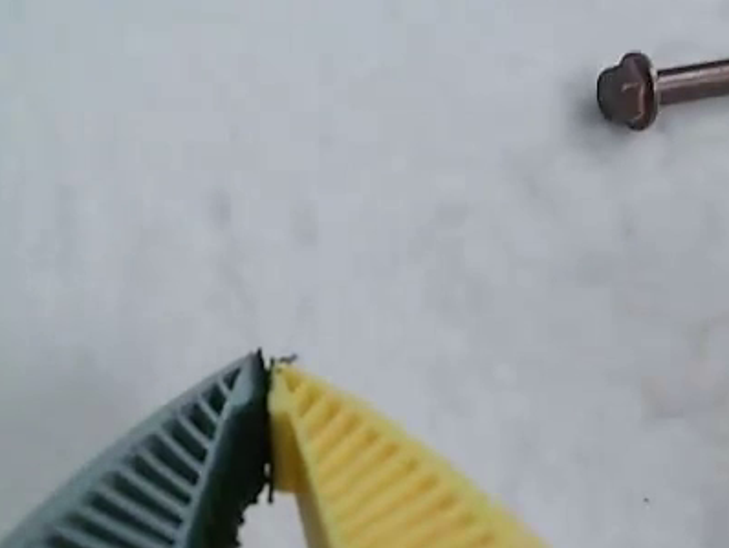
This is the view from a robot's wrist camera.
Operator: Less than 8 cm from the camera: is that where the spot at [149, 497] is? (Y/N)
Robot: N
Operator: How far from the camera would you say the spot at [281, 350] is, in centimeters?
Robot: Roughly 20.2 cm
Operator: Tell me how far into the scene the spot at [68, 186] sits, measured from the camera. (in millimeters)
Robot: Roughly 223 mm
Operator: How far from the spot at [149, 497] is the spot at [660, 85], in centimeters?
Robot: Roughly 17.1 cm
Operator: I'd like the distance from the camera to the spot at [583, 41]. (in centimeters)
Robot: Roughly 23.1 cm
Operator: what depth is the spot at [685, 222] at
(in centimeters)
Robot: Roughly 20.8 cm
